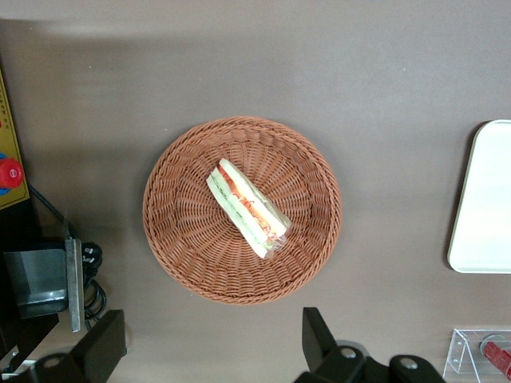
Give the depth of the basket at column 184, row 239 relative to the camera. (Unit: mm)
About 504mm

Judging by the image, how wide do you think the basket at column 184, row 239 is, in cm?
About 28.9cm

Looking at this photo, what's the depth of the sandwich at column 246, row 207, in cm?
About 40.8cm

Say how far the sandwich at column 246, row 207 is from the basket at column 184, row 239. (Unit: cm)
About 15.2cm

